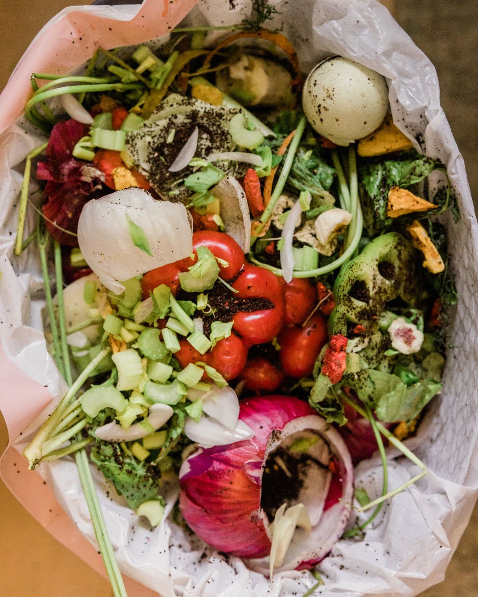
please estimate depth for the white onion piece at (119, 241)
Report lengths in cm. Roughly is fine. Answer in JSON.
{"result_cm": 30}
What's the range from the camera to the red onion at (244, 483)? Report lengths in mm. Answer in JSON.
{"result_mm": 324}
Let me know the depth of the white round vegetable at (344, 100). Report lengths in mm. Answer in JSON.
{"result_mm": 317}
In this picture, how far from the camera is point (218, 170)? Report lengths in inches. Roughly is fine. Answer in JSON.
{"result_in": 13}
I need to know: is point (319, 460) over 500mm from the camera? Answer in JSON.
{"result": false}
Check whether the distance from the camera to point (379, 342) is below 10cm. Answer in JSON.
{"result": false}
